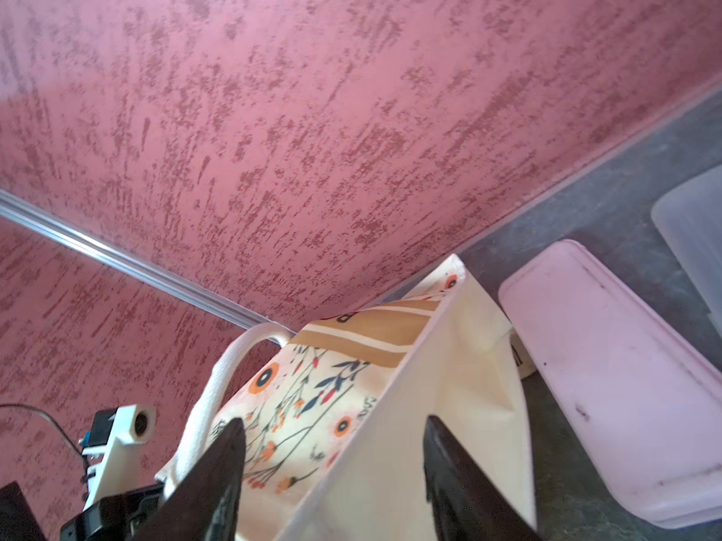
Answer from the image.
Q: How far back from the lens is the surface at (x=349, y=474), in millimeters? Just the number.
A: 150
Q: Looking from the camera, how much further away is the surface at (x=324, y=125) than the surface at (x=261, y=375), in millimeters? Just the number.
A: 124
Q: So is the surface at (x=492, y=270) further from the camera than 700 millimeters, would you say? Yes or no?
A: no
